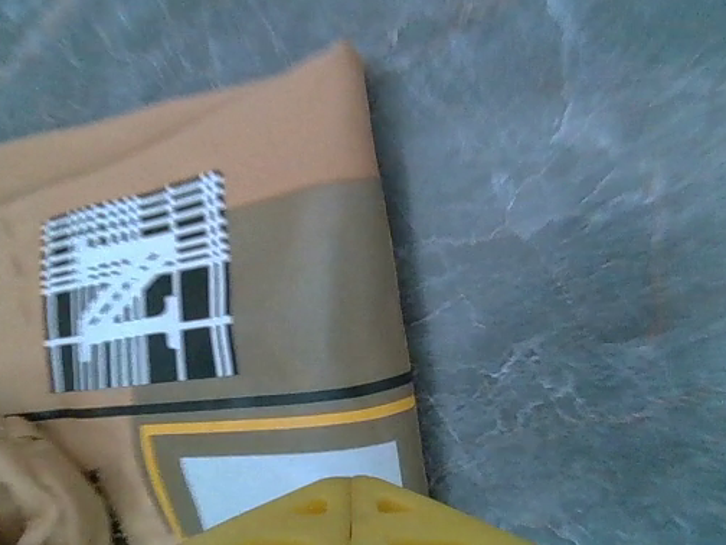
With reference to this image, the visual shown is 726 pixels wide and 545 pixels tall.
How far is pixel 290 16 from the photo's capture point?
162mm

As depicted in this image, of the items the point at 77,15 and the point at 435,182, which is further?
the point at 77,15

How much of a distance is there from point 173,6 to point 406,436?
0.483ft

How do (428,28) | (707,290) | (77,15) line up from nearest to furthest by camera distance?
1. (707,290)
2. (428,28)
3. (77,15)

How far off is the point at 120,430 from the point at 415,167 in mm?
114

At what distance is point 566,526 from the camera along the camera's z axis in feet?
0.461

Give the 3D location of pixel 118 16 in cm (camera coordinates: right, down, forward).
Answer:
(-8.0, -8.4, 18.5)

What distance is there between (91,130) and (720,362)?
7.61 inches

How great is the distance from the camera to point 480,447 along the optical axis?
0.485ft

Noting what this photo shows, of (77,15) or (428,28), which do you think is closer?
(428,28)

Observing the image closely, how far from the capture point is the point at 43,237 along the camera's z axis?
0.602 ft

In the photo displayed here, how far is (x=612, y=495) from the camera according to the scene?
13.6 centimetres

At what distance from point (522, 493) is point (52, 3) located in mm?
219

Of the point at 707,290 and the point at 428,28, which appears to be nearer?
the point at 707,290

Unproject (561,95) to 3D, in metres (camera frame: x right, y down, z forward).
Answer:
(0.047, -0.042, 0.136)

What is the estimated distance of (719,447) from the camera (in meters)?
0.127

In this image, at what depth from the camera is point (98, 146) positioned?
18.5 centimetres

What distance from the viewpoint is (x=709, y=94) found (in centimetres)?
12.4

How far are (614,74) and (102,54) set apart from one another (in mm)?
159

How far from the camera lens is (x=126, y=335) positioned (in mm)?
164

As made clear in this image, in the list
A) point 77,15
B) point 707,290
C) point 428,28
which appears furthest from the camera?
point 77,15

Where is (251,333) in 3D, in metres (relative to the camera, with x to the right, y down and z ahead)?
(-0.029, 0.016, 0.148)

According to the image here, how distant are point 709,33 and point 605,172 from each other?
0.035 metres
